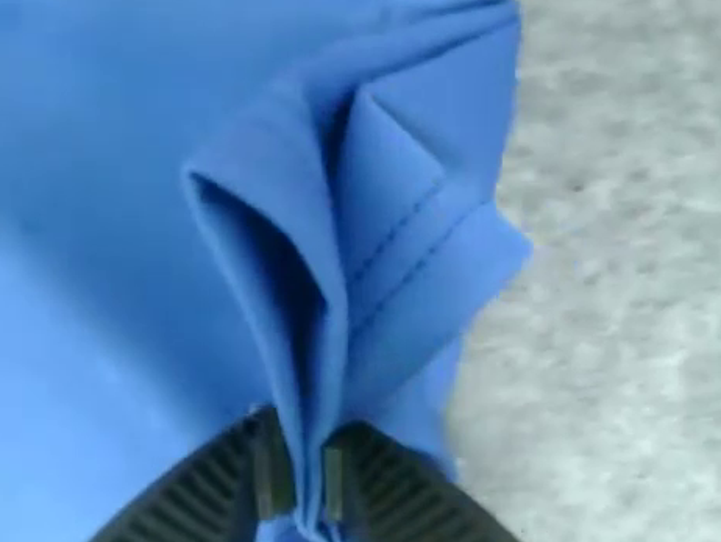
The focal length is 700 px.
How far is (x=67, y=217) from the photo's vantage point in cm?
14.7

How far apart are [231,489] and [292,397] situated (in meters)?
0.026

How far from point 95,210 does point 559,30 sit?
101mm

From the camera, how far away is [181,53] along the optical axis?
0.460ft

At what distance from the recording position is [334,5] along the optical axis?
0.137 meters

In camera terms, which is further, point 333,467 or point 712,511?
point 712,511

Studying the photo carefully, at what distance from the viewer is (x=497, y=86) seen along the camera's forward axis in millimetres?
136

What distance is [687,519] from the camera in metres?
0.158

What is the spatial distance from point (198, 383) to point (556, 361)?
78 mm

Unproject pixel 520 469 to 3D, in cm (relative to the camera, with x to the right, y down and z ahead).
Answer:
(3.7, 4.5, 16.0)

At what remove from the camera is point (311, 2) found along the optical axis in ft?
0.449

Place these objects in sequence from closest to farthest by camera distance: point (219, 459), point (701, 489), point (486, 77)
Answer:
point (219, 459), point (486, 77), point (701, 489)

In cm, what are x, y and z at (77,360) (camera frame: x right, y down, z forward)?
(-6.1, 1.9, 15.1)

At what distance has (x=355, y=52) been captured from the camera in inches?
5.24

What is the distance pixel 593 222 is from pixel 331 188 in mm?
57

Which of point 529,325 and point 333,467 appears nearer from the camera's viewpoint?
point 333,467

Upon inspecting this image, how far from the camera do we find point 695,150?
0.477 feet

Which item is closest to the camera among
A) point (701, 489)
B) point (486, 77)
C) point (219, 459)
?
point (219, 459)

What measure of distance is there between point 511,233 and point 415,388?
0.119 feet

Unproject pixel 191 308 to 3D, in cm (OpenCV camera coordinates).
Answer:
(-3.6, 0.8, 14.8)

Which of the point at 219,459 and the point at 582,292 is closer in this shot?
the point at 219,459

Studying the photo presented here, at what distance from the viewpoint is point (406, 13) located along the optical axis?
0.136 metres
